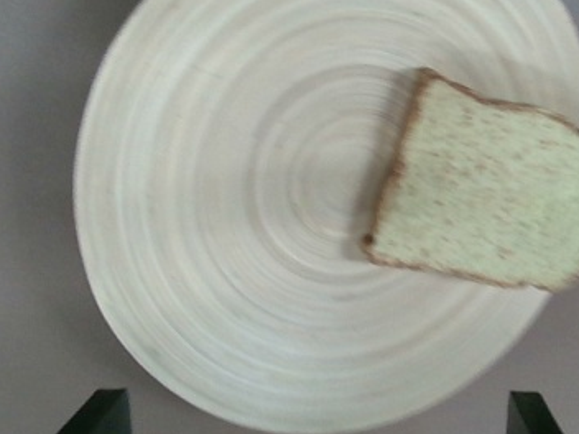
Is the gripper positioned right of where the bread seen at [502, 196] is? (Y/N) N
When the plate seen at [249, 94] is moved to the bread, is the motion up or down in the image? down
Moving right, would the plate seen at [249, 94] be retreating from the gripper? (Y/N) N
Moving 10 cm along the pointing direction, do the gripper's fingertips overshoot the bread? (Y/N) N
